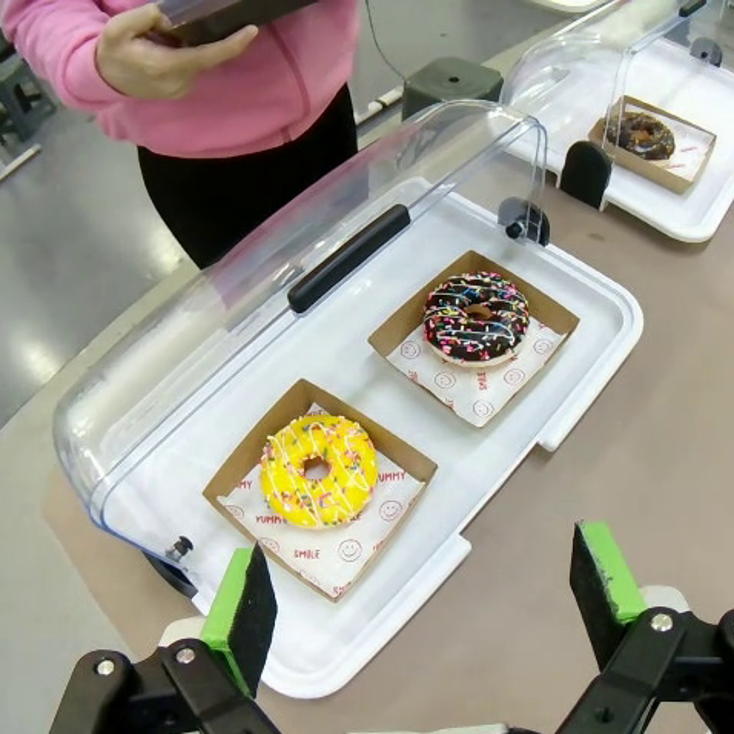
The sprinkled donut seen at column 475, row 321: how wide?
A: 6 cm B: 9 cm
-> B: 9 cm
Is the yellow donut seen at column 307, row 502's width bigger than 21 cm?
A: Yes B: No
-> B: No
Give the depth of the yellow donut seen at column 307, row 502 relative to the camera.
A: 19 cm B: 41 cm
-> B: 41 cm
